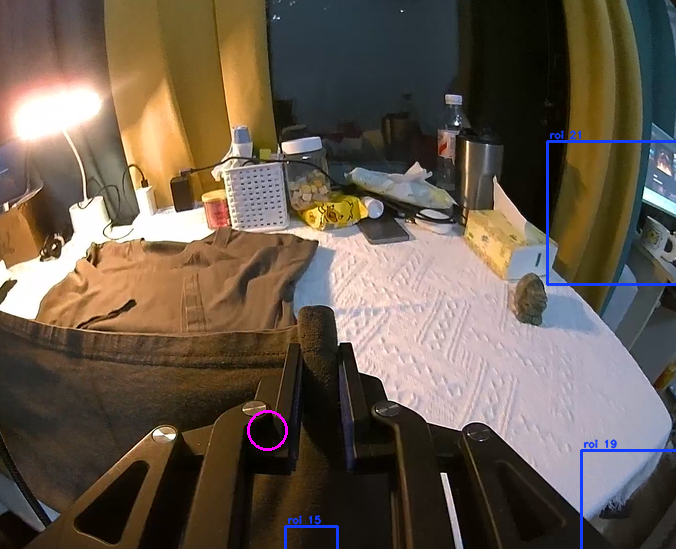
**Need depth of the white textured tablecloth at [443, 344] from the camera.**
around 260 mm

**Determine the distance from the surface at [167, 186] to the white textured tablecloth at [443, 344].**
around 567 mm

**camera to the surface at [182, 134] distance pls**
around 451 mm

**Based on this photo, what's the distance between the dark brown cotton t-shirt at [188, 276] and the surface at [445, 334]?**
around 316 mm

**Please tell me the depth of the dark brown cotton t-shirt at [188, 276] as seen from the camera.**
around 353 mm

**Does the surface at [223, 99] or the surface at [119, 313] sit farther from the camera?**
the surface at [223, 99]

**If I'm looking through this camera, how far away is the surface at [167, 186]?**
around 513 mm

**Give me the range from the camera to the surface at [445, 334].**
around 270 mm

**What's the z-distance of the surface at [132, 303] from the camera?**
around 304 mm

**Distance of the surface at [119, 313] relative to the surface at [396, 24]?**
around 822 mm

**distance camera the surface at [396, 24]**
around 526 mm

